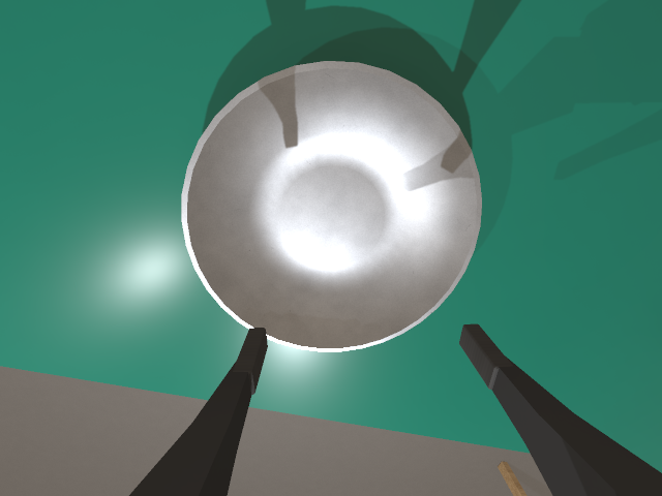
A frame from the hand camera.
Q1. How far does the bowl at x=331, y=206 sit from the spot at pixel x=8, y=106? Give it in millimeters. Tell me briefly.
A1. Approximately 197mm.

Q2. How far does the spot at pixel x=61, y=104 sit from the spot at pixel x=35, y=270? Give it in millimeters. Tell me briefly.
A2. Approximately 120mm.

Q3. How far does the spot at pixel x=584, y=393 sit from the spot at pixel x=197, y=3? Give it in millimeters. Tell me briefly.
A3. Approximately 445mm.

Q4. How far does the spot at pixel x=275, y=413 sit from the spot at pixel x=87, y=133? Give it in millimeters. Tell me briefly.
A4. Approximately 1697mm.

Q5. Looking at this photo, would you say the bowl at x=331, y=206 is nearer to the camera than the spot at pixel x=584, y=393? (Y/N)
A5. Y

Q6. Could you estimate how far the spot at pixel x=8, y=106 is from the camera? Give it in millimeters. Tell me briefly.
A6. Looks like 155mm.

